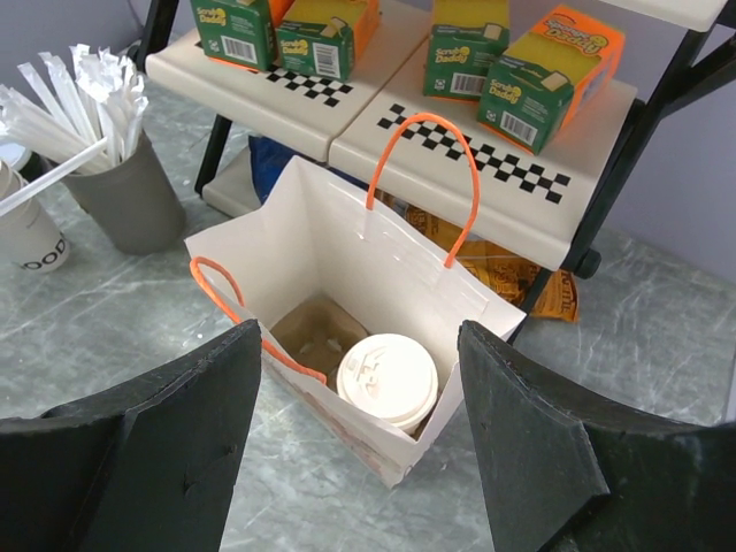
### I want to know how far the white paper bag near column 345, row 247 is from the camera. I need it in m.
0.407 meters

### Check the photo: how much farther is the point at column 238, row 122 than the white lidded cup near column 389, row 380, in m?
0.061 meters

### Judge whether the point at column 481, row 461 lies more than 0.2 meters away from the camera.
no

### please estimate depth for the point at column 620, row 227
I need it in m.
0.664 meters

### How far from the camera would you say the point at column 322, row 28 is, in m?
0.435 meters

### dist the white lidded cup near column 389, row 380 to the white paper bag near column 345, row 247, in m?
0.123 meters

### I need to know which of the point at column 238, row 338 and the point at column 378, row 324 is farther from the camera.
the point at column 378, row 324

